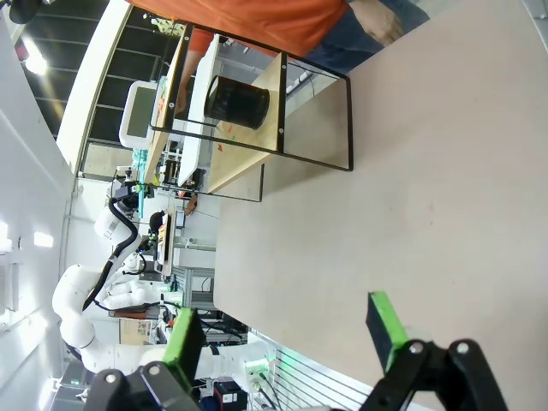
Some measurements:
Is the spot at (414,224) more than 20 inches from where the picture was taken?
no
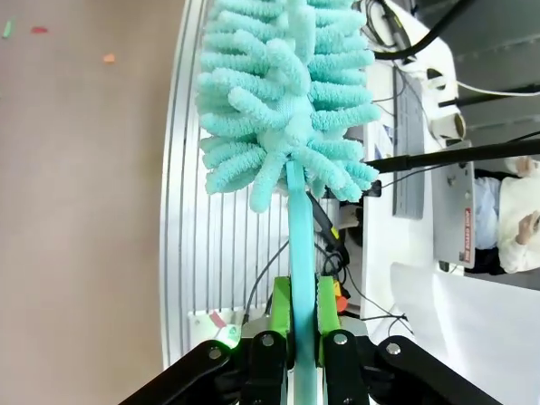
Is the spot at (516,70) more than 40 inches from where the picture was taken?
yes
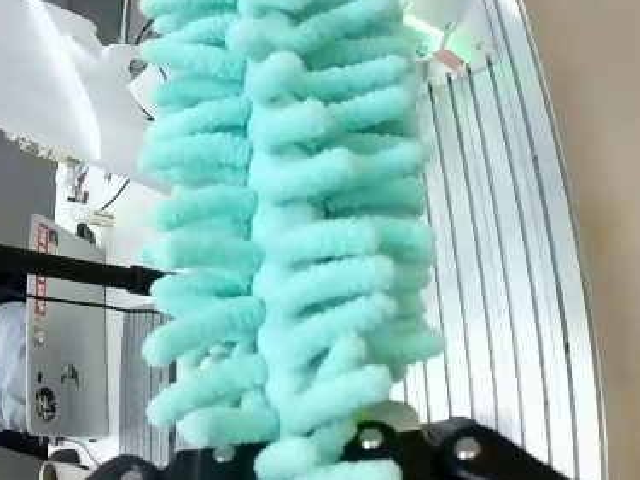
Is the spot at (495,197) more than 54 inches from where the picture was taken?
no
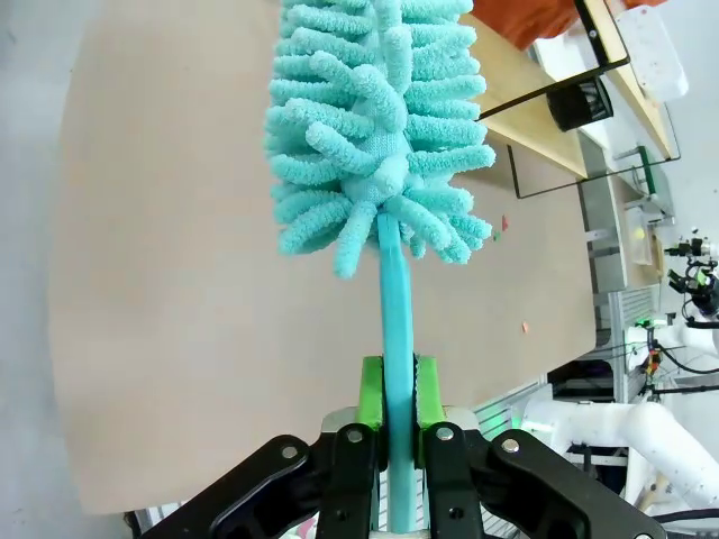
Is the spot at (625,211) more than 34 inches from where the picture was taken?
yes
